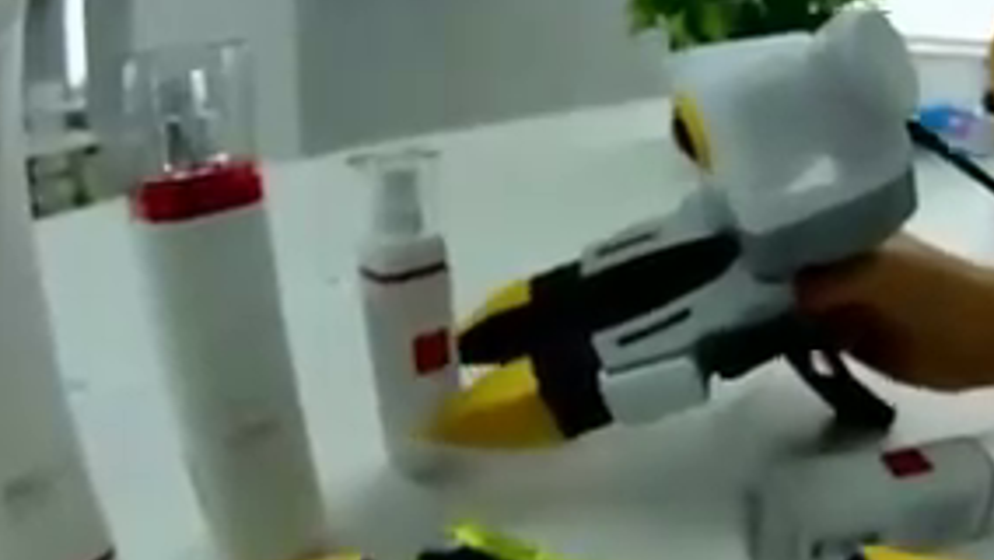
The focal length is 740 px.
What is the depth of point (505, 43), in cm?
309.9
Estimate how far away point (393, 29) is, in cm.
346.2
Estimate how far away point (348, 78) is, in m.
3.743
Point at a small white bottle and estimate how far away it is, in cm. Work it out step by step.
Position in the image: (404, 253)
Edges: (367, 319), (454, 310)
Size in pixels = sqrt((454 - 367)^2 + (319 - 310)^2) = 87 px
Real size: about 3.3 cm
Depth = focal length * real size / size in pixels = 740 * 3.3 / 87 = 28.1 cm
